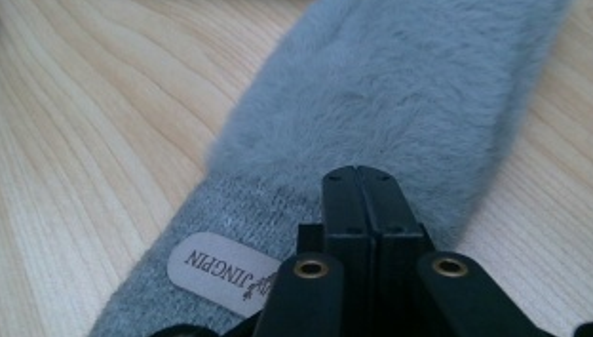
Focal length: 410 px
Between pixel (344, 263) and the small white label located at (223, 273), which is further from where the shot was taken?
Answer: the small white label located at (223, 273)
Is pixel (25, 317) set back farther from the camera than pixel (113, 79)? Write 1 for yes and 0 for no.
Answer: 0
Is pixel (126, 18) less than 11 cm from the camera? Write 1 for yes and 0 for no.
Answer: 0
